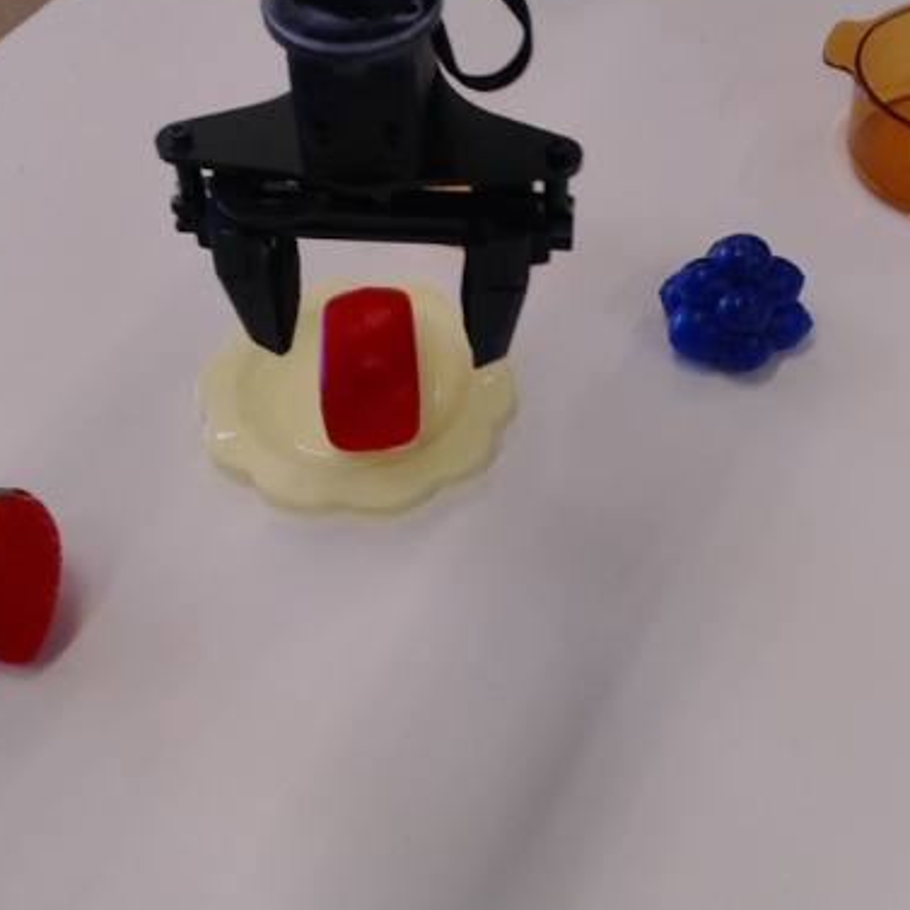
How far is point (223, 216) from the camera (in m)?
0.361
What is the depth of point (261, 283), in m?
0.374
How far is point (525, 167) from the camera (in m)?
0.348
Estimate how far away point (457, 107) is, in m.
0.363
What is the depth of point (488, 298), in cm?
37.0
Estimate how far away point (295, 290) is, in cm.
40.7
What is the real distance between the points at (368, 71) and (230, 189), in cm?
5.8
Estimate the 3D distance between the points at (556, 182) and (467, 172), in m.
0.021
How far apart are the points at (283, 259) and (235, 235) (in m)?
0.028
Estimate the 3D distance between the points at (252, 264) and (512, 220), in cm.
6.7
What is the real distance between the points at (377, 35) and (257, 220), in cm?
7.2
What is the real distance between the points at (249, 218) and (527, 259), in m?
0.070
